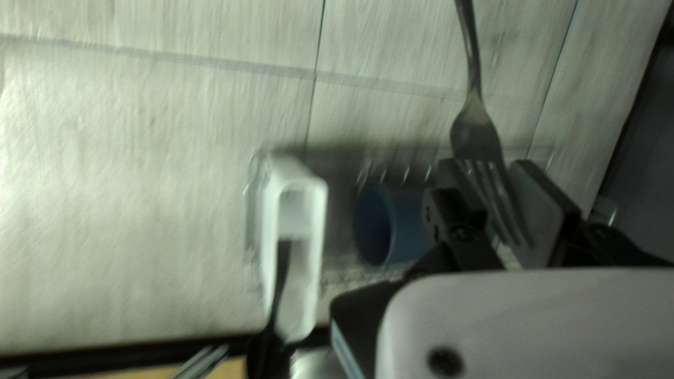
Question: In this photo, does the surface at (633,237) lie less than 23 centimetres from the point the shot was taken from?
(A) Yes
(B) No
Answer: (B) No

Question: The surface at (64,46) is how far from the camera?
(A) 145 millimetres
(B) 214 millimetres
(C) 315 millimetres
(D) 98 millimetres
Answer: (C) 315 millimetres

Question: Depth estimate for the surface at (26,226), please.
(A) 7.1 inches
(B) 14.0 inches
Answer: (B) 14.0 inches

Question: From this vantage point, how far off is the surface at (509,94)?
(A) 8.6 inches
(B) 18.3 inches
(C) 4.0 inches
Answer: (B) 18.3 inches

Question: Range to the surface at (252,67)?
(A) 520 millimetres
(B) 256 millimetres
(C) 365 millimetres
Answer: (C) 365 millimetres

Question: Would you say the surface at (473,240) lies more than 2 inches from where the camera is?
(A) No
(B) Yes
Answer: (B) Yes

